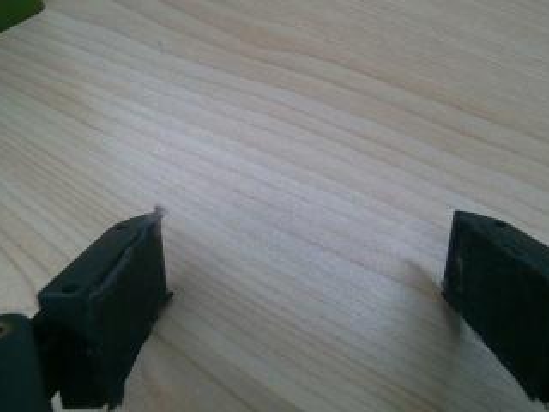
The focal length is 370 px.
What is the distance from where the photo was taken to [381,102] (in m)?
0.143

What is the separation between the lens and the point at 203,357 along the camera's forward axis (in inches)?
3.76

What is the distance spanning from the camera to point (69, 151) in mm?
130

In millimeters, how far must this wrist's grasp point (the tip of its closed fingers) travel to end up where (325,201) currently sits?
14

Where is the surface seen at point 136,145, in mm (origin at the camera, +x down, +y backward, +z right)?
(-22, -132, -49)

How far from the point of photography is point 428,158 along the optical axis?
130 mm

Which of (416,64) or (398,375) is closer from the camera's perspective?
(398,375)

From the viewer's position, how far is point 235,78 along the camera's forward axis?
0.148 m

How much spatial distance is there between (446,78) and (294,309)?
114 mm

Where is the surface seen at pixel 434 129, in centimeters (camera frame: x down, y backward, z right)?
(-2.8, -13.7, 5.9)

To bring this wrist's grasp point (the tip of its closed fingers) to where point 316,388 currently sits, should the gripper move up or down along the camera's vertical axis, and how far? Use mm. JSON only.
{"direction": "down", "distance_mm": 39}

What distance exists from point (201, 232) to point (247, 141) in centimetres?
3.8

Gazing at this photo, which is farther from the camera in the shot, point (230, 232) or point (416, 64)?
point (416, 64)

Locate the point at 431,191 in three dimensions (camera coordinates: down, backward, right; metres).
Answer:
(-0.005, -0.123, 0.052)

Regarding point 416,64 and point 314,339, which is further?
point 416,64

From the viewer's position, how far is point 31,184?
0.401 ft

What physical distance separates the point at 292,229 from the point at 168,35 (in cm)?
10.7

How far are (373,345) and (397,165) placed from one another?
61mm

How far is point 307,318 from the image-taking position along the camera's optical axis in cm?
10.2

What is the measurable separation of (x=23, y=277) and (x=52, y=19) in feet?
0.421

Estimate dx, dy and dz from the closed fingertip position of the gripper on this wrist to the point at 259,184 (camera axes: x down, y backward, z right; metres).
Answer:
(-0.014, -0.012, -0.013)

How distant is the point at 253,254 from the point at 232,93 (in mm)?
67

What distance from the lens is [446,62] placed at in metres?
0.155

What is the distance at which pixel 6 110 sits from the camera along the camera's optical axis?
0.140 metres

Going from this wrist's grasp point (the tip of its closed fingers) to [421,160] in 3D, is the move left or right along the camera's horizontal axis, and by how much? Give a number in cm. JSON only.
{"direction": "right", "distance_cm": 4.2}
